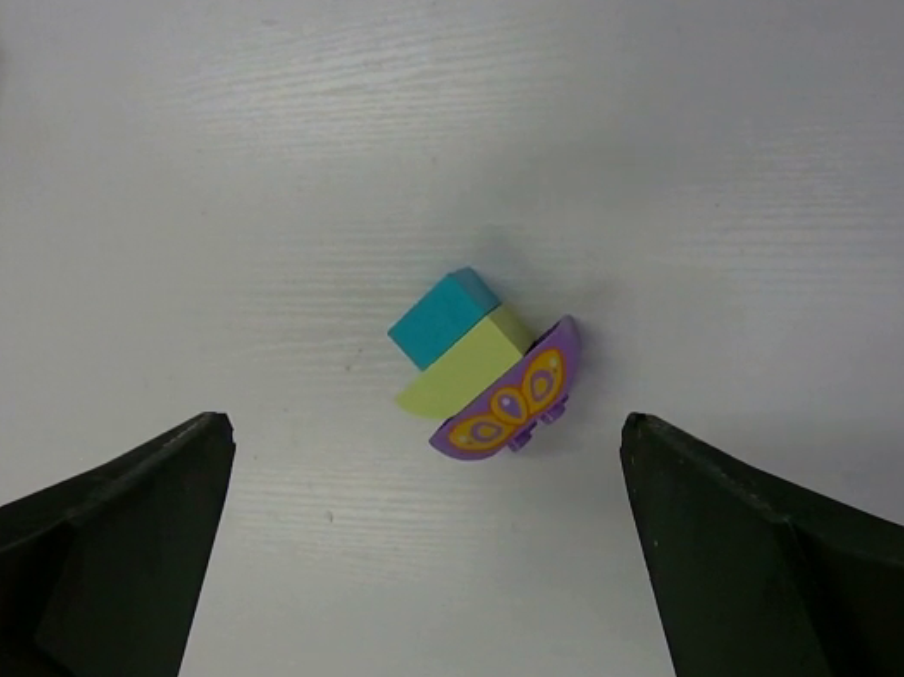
to line up with the lime brick at (464, 367), should the gripper go left or right?

Right.

what's the camera-frame offset from the lime brick at (464, 367) to the teal brick at (446, 316) (left/right, up/down, forward/back)?

Left 0.6 centimetres, then up 1.8 centimetres, then back 0.1 centimetres.

